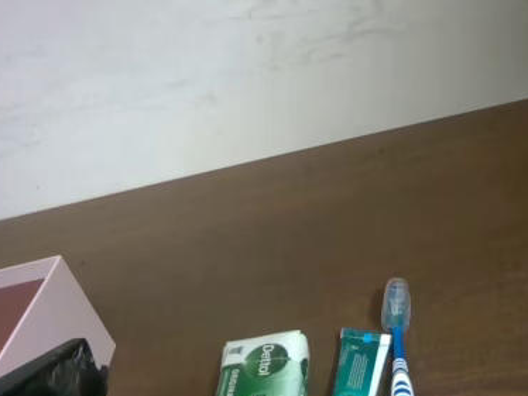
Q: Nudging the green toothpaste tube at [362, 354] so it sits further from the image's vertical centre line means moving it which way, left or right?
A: right
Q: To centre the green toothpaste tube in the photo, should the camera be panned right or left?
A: right
